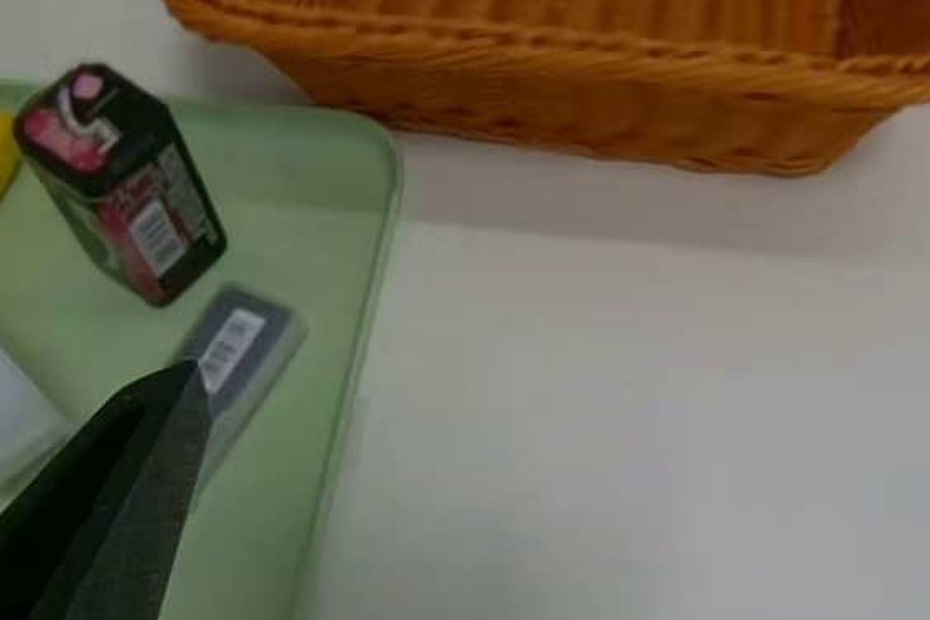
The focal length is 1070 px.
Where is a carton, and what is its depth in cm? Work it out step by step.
Location: (121, 177)
Opposite edges: (60, 78), (193, 282)
Size in pixels = √((193 − 60)² + (282 − 78)²) = 244 px
Actual size ≈ 8.4 cm
Distance from the camera = focal length × actual size ÷ size in pixels = 1070 × 8.4 ÷ 244 = 36.8 cm
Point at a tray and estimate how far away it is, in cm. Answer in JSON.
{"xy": [282, 535], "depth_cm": 37.6}
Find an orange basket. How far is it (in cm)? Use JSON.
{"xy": [582, 86], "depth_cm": 39.4}
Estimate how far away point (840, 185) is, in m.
0.443
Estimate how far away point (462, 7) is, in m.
0.475
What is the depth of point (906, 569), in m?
0.369
